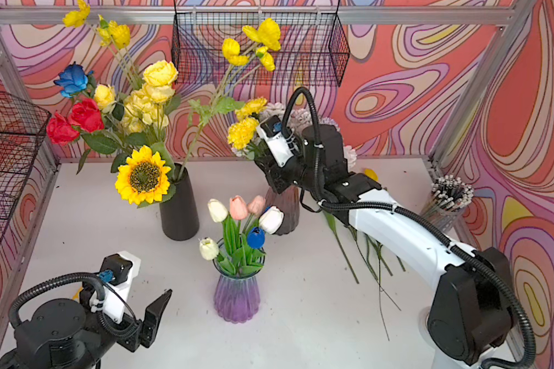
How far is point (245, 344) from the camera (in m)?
0.88
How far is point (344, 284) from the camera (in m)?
0.97
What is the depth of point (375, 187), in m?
0.64
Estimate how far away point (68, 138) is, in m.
0.74
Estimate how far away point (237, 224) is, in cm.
75.6
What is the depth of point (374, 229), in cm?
60.4
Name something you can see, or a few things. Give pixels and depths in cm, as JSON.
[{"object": "sunflower", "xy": [142, 180], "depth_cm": 66.7}, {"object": "purple glass tulip vase", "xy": [236, 301], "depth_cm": 96.5}, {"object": "blue tulip", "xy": [257, 236], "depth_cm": 67.8}, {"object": "black vase", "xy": [177, 223], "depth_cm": 103.2}, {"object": "tulip bunch", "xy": [244, 225], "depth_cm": 77.9}, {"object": "mixed rose bouquet", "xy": [99, 121], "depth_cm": 69.5}]
